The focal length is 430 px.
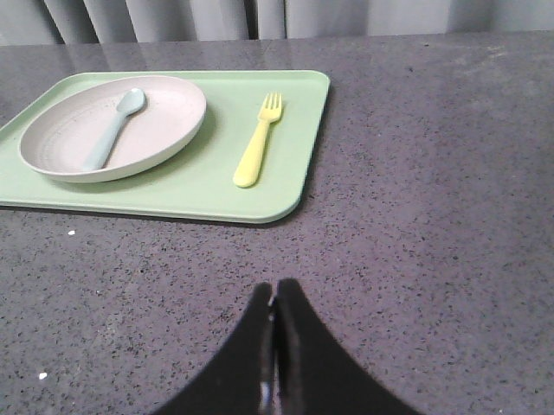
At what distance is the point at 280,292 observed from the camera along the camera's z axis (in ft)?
0.346

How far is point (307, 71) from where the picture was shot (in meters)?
0.532

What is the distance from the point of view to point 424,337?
0.265 metres

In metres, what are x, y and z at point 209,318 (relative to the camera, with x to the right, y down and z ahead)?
(-0.044, 0.083, 0.293)

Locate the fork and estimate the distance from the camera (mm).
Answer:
[257, 145], 426 mm

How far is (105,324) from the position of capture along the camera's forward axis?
0.980 ft

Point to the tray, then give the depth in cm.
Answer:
(200, 185), 40.2 cm

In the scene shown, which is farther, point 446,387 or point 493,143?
point 493,143

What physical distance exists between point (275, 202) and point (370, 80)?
24.2cm

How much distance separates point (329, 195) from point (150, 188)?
0.170m

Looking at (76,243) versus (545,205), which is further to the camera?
(76,243)

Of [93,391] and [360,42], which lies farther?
[360,42]

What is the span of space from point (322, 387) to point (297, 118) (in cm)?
42.4

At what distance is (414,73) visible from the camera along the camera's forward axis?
0.524 meters

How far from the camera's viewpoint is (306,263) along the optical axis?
0.319 m

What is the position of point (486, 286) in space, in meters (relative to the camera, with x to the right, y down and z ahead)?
(0.142, 0.059, 0.287)

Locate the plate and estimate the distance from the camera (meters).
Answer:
[165, 113], 0.505 meters

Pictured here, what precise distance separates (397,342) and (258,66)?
43.7 cm

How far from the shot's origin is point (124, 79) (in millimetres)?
542

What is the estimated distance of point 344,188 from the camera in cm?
37.7
